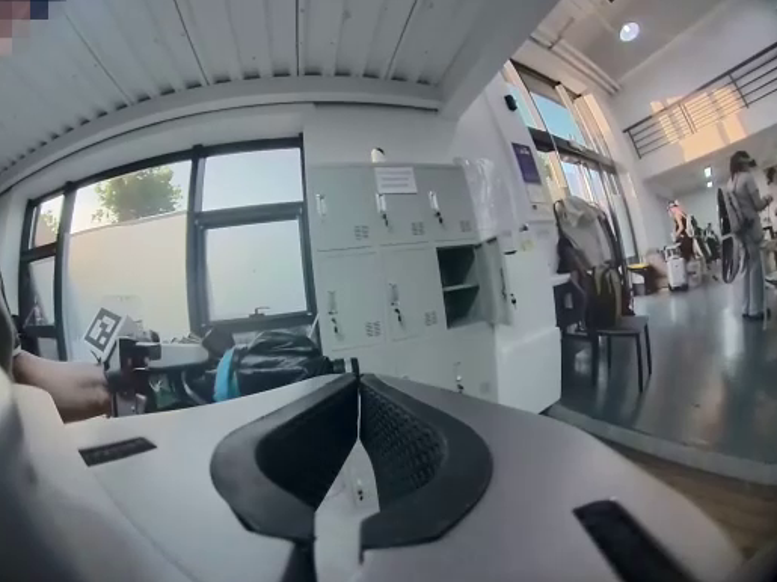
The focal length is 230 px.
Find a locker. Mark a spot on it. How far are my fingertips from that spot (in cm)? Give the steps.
Where the fingertips would meet: at (352, 365), depth ≈ 10.7 cm
Locker: at (346, 279), depth ≈ 102.0 cm
Forward = object depth - fingertip depth = 102.0 - 10.7 = 91.3 cm
Right of the fingertips ≈ -8.3 cm
Down from the fingertips ≈ 4.2 cm
Total distance = sqrt(forward^2 + right^2 + down^2) = sqrt(91.3^2 + (-8.3)^2 + 4.2^2) = 91.8 cm
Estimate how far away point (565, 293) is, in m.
1.824
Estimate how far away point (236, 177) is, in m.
1.677
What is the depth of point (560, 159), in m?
2.577
